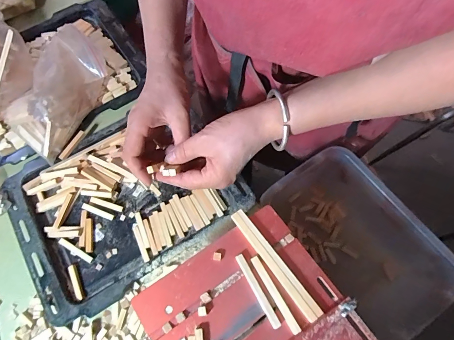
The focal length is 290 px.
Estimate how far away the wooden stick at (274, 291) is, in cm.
32.0
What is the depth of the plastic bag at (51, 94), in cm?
49.4
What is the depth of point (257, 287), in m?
0.32
